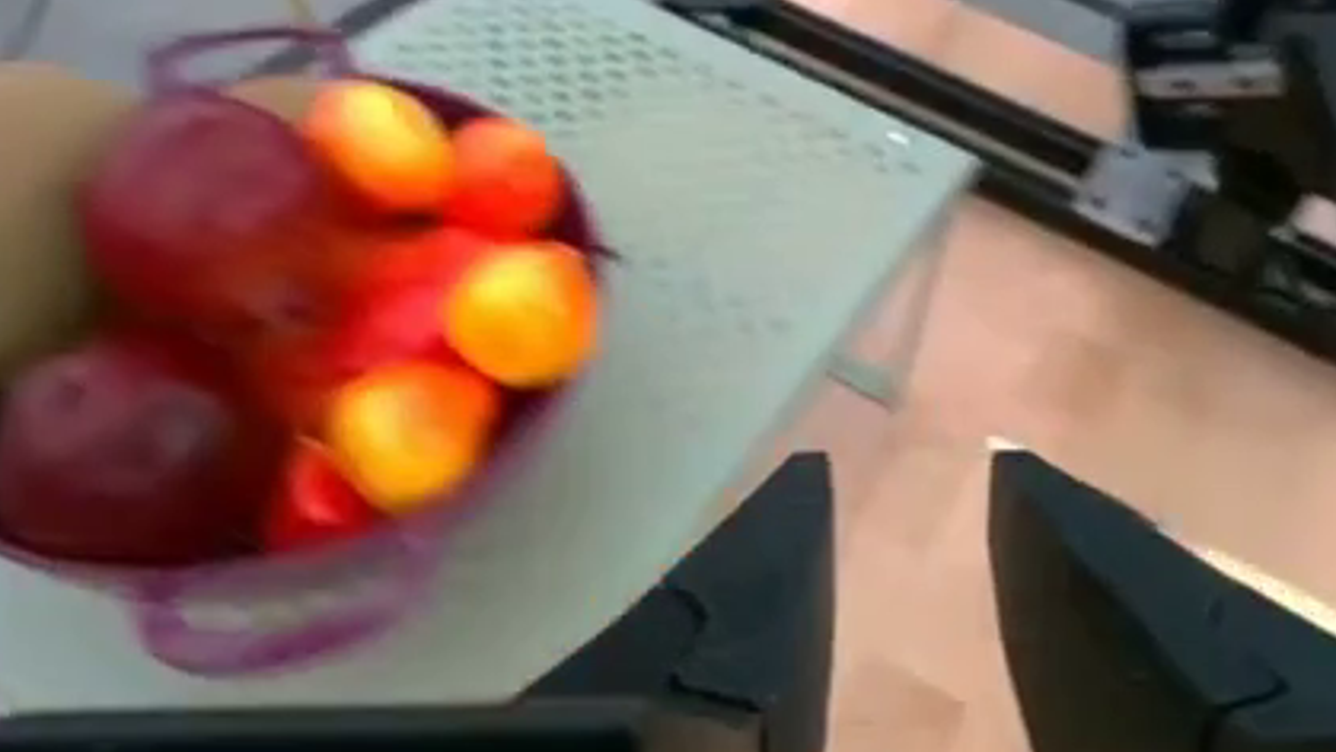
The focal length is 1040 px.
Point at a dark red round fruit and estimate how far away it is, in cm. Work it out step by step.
Position in the image: (132, 470)
Endpoints: (108, 563), (163, 343)
Size in pixels = √((163 − 108)² + (563 − 343)²) = 227 px
Real size ≈ 4.1 cm
Distance from the camera = focal length × real size / size in pixels = 1040 × 4.1 / 227 = 18.8 cm
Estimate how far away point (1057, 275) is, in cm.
57.9
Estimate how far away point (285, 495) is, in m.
0.197
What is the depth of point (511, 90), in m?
0.400
